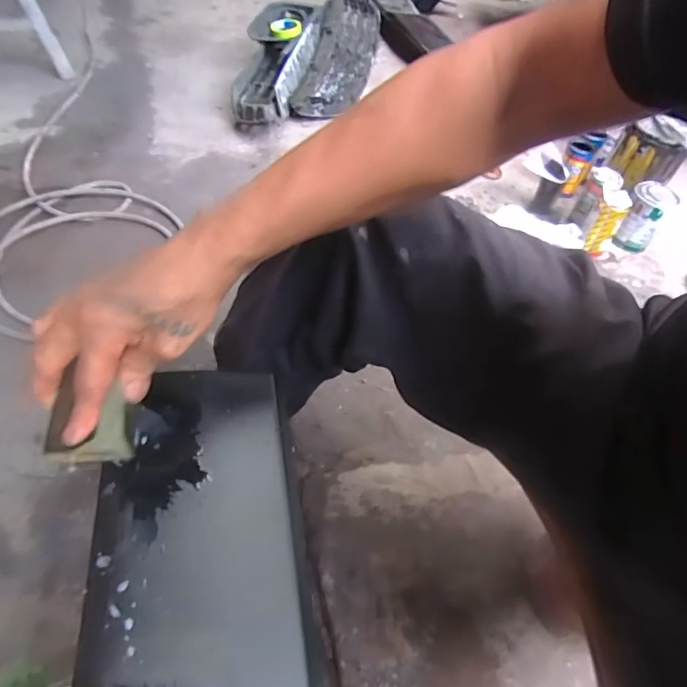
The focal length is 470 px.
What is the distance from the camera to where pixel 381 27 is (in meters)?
1.68

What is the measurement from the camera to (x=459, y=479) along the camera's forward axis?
0.73 meters

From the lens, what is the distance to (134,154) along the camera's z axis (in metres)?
1.27

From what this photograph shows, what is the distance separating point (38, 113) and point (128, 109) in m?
0.25

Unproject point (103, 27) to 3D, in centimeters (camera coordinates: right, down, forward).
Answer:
(-90.8, -119.4, 182.1)

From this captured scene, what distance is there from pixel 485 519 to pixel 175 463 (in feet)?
1.68

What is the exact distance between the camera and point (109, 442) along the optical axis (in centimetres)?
32.8

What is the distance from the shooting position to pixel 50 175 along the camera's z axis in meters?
1.20

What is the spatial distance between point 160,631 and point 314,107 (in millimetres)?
1403

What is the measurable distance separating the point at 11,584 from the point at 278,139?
1.16 m

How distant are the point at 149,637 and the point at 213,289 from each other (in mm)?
215

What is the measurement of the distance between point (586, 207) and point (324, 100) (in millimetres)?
813

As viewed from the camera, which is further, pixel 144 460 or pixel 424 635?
pixel 424 635

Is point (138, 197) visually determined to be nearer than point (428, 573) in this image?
No

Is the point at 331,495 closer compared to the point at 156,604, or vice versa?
the point at 156,604

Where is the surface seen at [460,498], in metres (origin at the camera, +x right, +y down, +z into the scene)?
(0.174, 0.231, 0.692)

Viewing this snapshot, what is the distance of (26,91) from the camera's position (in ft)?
4.75

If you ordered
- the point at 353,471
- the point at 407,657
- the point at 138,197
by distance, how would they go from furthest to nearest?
the point at 138,197, the point at 353,471, the point at 407,657

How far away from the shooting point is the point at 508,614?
615 mm

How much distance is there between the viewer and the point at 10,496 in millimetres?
709

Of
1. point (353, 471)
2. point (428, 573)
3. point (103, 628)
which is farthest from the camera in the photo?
point (353, 471)

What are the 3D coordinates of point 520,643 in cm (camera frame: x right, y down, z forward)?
(22.7, 38.6, 59.4)

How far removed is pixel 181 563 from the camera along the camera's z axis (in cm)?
30.8
